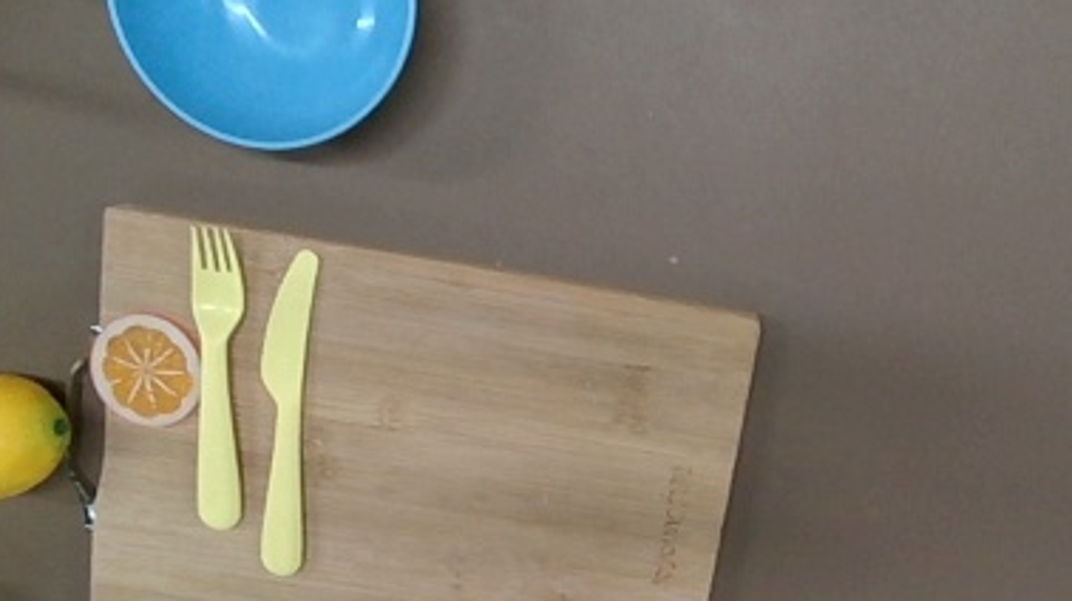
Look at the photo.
Q: Would the claim that the cutting board near (x=520, y=440) is smaller than the orange near (x=148, y=358) be incorrect for the real objects?
A: yes
Q: If claim one is that the orange near (x=148, y=358) is narrower than the cutting board near (x=520, y=440) and claim two is that the orange near (x=148, y=358) is wider than the cutting board near (x=520, y=440), which is accurate, claim two or claim one?
A: claim one
